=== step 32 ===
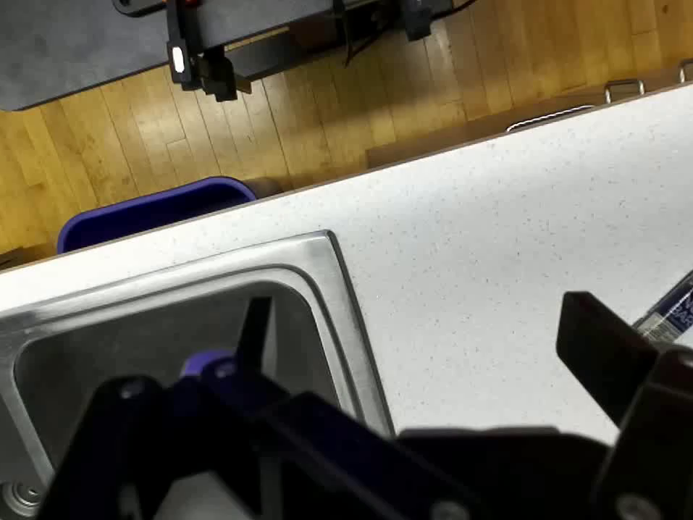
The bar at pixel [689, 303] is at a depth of 525 millimetres.
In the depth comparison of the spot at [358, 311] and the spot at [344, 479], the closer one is the spot at [344, 479].
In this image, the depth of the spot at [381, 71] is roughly 1309 millimetres.
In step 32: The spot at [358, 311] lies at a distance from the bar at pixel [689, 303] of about 317 millimetres.
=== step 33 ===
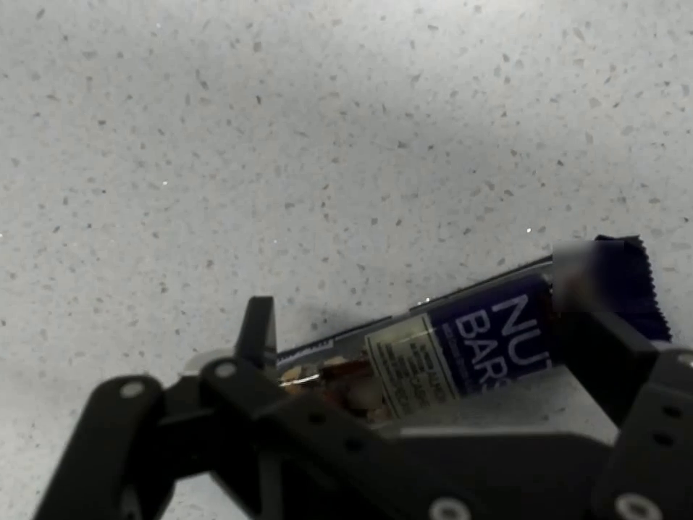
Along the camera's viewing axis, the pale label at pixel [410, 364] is 180 millimetres out.
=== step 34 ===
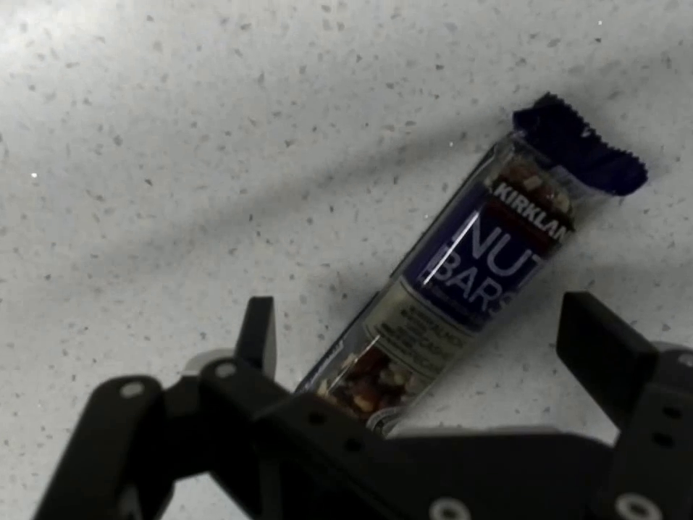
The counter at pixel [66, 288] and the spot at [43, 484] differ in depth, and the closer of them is the counter at pixel [66, 288].
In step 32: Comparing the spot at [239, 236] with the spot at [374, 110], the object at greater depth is the spot at [374, 110].
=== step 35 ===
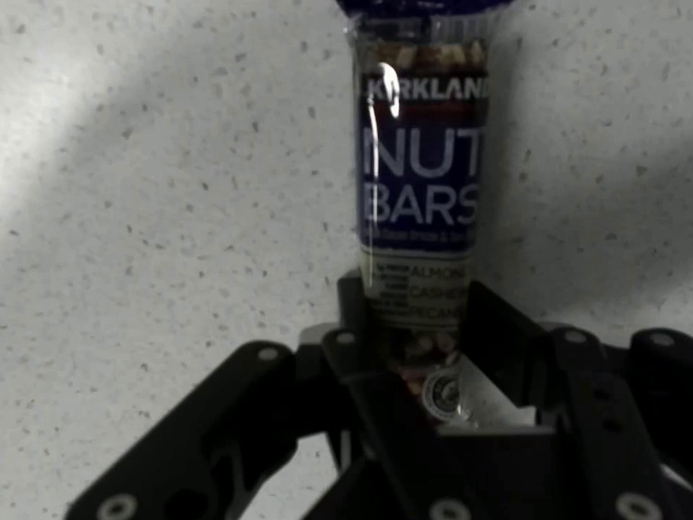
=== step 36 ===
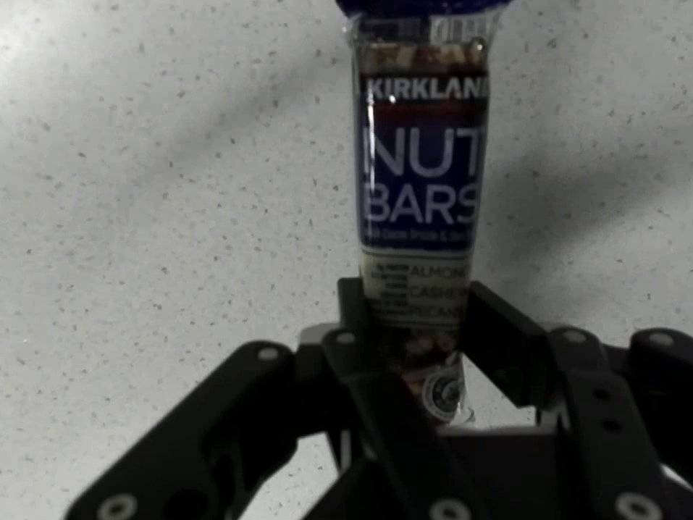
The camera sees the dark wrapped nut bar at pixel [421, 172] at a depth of 130 millimetres.
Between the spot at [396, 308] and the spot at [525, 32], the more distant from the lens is the spot at [525, 32].
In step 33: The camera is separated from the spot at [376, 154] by 182 millimetres.
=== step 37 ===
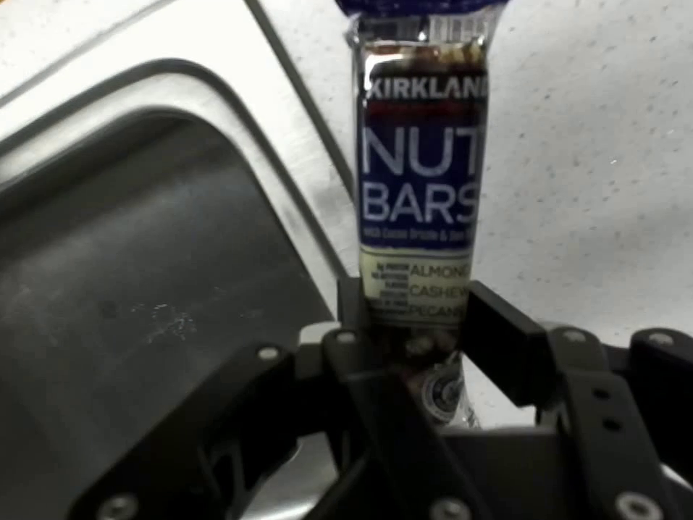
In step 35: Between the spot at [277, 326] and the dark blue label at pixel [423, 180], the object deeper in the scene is the spot at [277, 326].
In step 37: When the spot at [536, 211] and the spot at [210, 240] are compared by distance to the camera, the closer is the spot at [536, 211].
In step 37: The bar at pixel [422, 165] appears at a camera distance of 129 millimetres.
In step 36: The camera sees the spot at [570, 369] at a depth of 106 millimetres.
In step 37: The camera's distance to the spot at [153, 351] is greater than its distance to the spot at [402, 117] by 372 millimetres.
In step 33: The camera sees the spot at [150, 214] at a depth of 187 millimetres.
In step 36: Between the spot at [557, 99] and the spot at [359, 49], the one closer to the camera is the spot at [359, 49].
